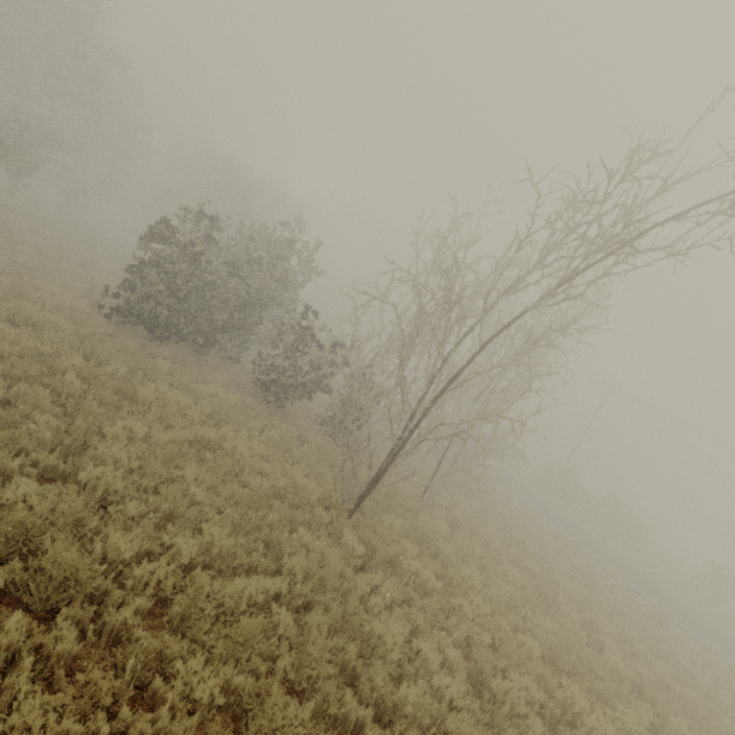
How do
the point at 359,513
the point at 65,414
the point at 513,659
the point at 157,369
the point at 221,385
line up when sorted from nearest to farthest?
the point at 513,659 < the point at 65,414 < the point at 359,513 < the point at 157,369 < the point at 221,385

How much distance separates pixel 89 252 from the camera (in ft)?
95.3

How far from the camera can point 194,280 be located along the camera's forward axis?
17.0 m

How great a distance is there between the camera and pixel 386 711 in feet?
18.8

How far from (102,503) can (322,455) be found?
7111 millimetres

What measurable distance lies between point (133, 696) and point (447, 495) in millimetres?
13567

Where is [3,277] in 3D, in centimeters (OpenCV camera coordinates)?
(-990, -250, 1311)

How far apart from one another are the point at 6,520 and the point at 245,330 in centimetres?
1375

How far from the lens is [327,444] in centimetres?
1597

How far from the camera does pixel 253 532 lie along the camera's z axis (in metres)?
7.61

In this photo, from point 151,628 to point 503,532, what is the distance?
14.8 meters

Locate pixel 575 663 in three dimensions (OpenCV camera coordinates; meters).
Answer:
(4.40, 6.18, 9.42)

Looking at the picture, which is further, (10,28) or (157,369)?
(10,28)

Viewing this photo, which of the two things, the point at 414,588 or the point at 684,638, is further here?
the point at 684,638

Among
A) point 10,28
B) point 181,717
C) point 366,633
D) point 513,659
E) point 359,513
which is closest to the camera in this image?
point 181,717

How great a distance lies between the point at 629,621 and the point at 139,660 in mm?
15841

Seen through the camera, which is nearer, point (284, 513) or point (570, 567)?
point (284, 513)

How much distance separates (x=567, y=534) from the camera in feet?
82.2

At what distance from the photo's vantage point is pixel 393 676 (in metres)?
6.49

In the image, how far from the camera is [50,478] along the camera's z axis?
23.3 feet

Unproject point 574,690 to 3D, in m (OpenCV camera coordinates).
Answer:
(3.66, 5.65, 7.93)

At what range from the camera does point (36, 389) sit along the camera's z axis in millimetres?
8103

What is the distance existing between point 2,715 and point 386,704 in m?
4.02
